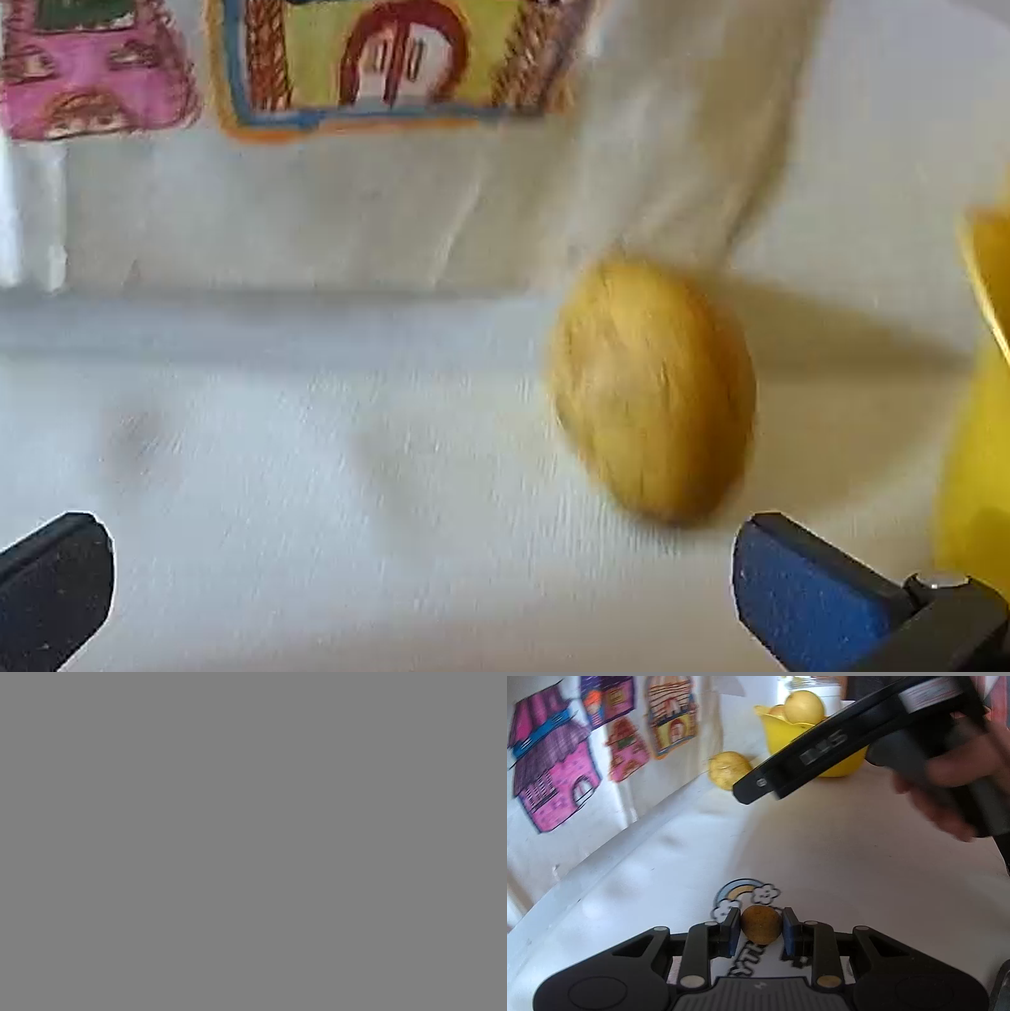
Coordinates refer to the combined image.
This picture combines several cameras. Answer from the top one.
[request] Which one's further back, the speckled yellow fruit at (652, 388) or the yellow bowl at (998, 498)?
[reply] The speckled yellow fruit.
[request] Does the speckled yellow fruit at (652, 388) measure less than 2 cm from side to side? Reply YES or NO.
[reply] NO.
